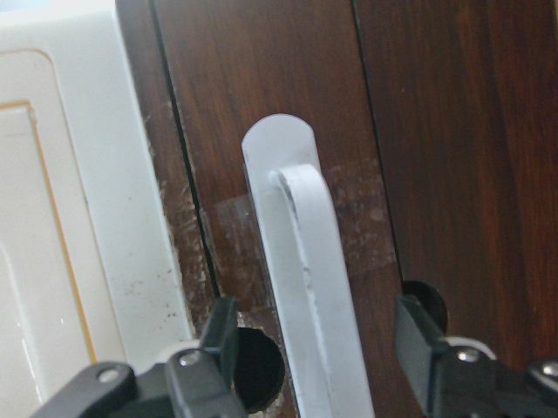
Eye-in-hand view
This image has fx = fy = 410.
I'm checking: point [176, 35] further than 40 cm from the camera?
no

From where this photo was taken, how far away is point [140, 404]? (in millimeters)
~97 mm

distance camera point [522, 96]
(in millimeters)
~188 mm

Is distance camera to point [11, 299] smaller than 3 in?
no

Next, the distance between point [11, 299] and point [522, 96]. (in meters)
~0.235 m

